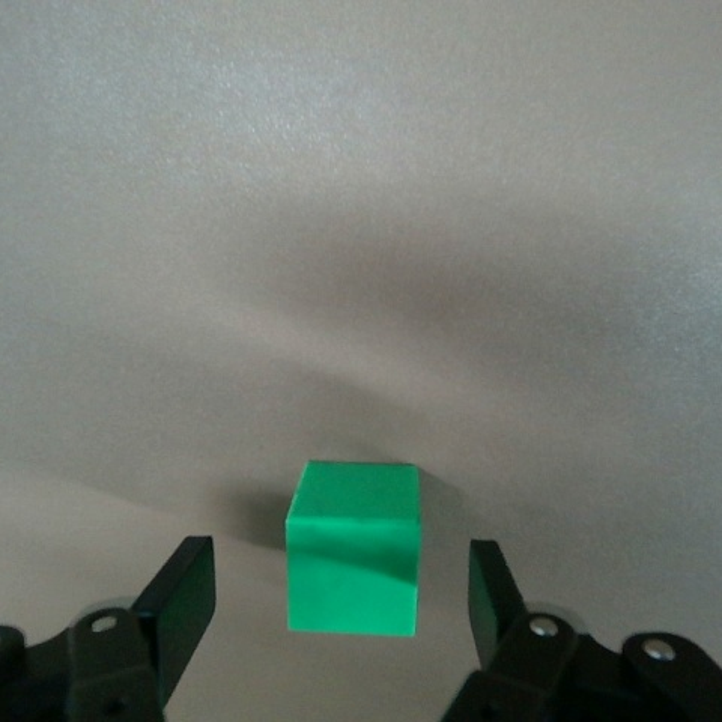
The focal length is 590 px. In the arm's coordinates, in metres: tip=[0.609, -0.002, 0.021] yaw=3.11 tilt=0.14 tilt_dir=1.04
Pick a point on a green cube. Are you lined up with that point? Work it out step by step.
Green cube: at (354, 545)
Where the gripper would land: (341, 587)
Error right in the image ≈ 0.006 m
Error up in the image ≈ 0.025 m
Image right, in the arm's axes = (cos(yaw), sin(yaw)) = (cos(3.11), sin(3.11)) = (-1.000, 0.032)
Image up, in the arm's axes = (-sin(yaw), cos(yaw)) = (-0.032, -1.000)
Move = error right · image right + error up · image up = 0.006 · (-1.000, 0.032) + 0.025 · (-0.032, -1.000) = (-0.007, -0.025) m
New position = tip + move = (0.609, -0.002) + (-0.007, -0.025) = (0.602, -0.027) m
Length of the move = √((-0.007)² + (-0.025)²) = 0.026 m
Lined up (within 0.02 m)? 0.026 ≥ 0.02, so no
